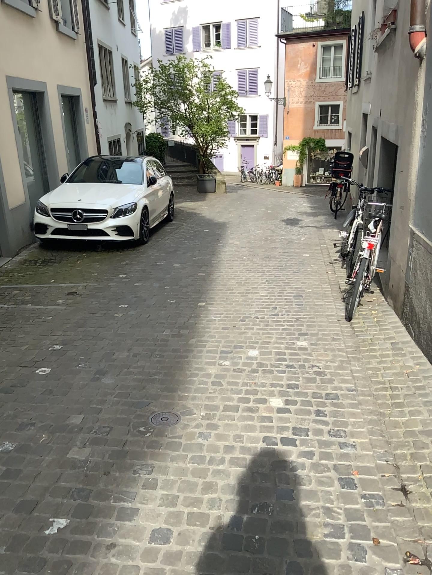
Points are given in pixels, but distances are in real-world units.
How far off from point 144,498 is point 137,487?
9cm

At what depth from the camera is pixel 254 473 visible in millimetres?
2301

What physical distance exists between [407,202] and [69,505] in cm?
337

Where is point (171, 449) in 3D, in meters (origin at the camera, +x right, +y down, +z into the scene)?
(-0.23, 0.88, 2.50)

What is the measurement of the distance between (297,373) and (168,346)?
106cm

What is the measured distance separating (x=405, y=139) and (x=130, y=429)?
3.21 meters

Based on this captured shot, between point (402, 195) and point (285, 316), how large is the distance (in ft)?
4.82

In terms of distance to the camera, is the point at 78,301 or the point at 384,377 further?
the point at 78,301

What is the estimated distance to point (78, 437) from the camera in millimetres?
2602

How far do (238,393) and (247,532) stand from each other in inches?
45.6

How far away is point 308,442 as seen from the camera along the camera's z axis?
2.53 metres

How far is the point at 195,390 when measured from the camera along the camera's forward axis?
3.10m

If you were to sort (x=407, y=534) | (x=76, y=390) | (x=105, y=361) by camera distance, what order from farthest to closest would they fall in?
1. (x=105, y=361)
2. (x=76, y=390)
3. (x=407, y=534)

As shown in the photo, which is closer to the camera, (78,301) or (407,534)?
(407,534)

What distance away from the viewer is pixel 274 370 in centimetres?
335

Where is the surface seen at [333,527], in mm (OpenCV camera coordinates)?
(484, 1013, 1963)

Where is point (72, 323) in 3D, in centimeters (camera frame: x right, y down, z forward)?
(-129, 38, 432)

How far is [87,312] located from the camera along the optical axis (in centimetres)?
459

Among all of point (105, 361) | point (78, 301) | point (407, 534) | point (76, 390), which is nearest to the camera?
point (407, 534)

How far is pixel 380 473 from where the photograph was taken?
7.48ft

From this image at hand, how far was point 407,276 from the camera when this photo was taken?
405 centimetres

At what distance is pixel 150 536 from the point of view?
1.93 m
